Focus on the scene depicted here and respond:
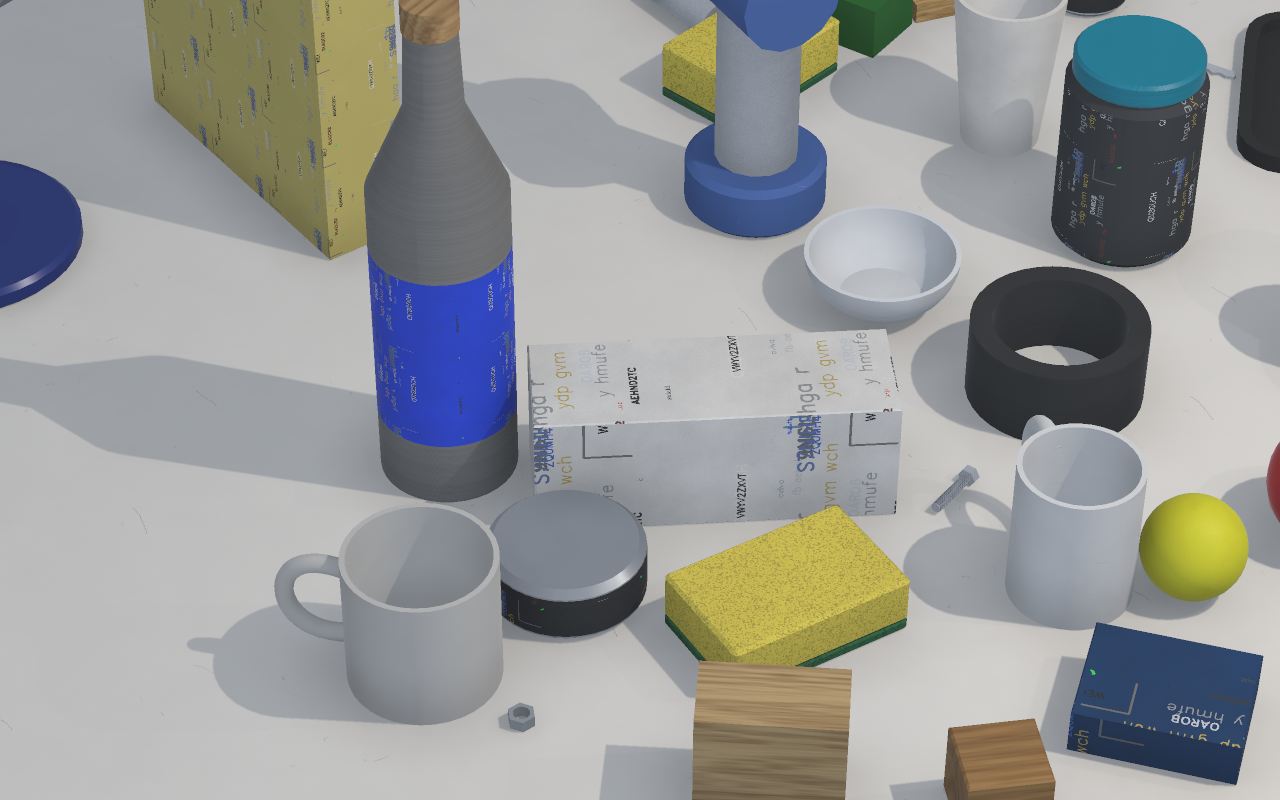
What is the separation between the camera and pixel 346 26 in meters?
1.935

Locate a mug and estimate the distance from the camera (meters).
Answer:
[1074,524], 1.741 meters

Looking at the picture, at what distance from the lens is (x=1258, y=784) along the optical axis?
1.705 m

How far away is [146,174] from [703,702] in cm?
61.5

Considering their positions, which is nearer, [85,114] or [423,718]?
[423,718]

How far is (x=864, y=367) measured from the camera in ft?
6.022

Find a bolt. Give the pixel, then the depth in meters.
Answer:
(956,487), 1.864 meters

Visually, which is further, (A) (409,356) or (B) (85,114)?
(B) (85,114)

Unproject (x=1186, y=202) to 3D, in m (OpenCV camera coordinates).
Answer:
(0.320, -0.116, 2.005)

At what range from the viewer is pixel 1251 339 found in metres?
1.972

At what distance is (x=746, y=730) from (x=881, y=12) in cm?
67.0

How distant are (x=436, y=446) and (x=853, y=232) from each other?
31.9 centimetres

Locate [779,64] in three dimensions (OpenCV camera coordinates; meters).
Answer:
(0.081, -0.194, 1.985)

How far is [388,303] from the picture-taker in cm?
178.8

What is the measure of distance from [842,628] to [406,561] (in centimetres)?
22.7

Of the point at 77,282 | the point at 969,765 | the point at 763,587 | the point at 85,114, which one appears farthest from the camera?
the point at 85,114

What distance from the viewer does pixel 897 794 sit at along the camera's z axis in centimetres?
169.9

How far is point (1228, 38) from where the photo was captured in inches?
86.89

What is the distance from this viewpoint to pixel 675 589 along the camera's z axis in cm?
176.5
